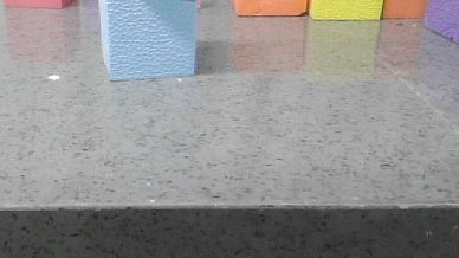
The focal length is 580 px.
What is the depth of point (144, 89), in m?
0.399
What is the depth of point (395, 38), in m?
0.542
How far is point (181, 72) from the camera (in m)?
0.399
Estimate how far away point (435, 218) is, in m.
0.256
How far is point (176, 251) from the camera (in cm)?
26.3
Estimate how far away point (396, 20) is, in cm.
53.5
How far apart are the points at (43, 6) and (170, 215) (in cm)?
37.9
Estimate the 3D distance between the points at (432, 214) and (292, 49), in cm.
31.8
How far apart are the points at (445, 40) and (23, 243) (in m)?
0.384
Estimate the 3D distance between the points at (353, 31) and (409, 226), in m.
0.311
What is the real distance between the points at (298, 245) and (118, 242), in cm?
8.1
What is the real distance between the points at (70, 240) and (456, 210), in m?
0.171
